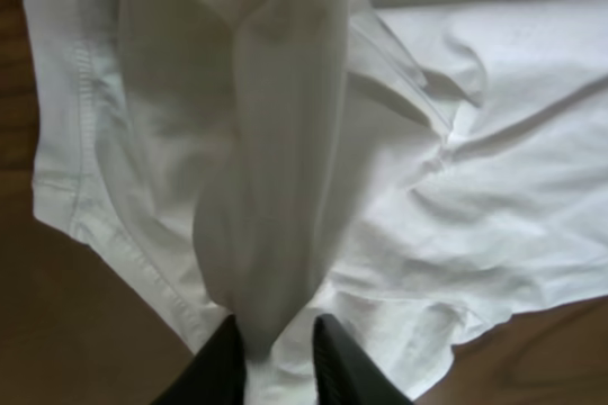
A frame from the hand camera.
For a straight-on approach to the white cloth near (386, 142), shift the end effector 5.1 cm right and 2.1 cm up.
For the fingertips to be even with the white cloth, the arm must advance 10.1 cm.
